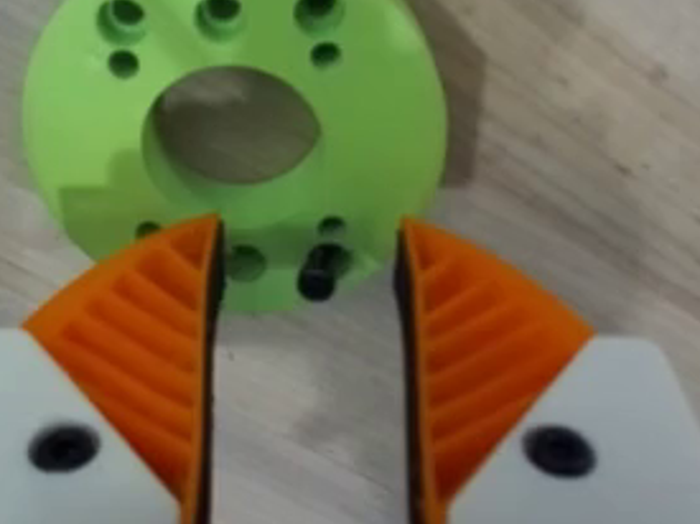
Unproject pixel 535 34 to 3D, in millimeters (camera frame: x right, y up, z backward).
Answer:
(37, 46, -189)

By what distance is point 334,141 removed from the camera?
186 millimetres

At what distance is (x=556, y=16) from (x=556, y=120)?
24mm

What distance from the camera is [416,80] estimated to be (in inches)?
6.86

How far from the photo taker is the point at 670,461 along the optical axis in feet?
0.364

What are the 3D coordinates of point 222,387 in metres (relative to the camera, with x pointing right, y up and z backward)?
(-0.033, -0.032, -0.239)

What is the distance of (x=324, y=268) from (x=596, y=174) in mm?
63

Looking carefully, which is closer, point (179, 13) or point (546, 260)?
point (179, 13)

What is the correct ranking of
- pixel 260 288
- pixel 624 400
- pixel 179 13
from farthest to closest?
pixel 260 288 > pixel 179 13 > pixel 624 400

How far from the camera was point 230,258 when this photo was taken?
208 mm

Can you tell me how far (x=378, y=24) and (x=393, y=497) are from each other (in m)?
0.150

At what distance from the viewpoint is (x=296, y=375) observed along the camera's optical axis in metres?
0.239

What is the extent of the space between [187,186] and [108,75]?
34 mm

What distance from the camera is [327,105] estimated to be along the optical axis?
17.6 centimetres

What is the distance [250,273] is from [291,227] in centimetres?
1.5

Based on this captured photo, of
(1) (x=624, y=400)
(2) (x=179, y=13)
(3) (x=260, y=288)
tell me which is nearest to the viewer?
(1) (x=624, y=400)

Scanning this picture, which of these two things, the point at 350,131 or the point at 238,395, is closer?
the point at 350,131

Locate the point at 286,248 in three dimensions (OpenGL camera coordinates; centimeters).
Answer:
(-1.4, 0.3, -20.8)

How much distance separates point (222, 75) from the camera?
187 mm

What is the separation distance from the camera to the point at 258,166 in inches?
7.87

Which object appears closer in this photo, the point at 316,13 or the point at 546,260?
the point at 316,13

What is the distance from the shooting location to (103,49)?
0.547ft

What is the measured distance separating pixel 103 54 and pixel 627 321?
0.141 metres
